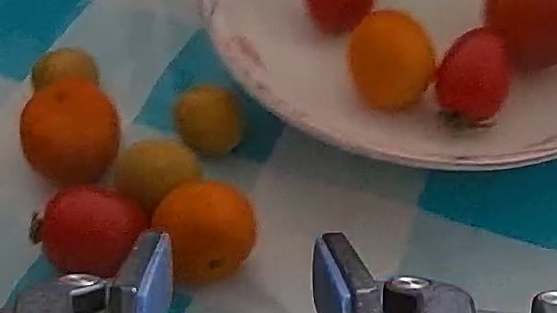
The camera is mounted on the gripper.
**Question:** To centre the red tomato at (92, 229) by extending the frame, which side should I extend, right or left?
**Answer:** left

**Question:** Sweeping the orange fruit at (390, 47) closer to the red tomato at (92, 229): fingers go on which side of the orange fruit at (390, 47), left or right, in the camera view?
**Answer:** right

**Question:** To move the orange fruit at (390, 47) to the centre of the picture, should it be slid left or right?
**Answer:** left

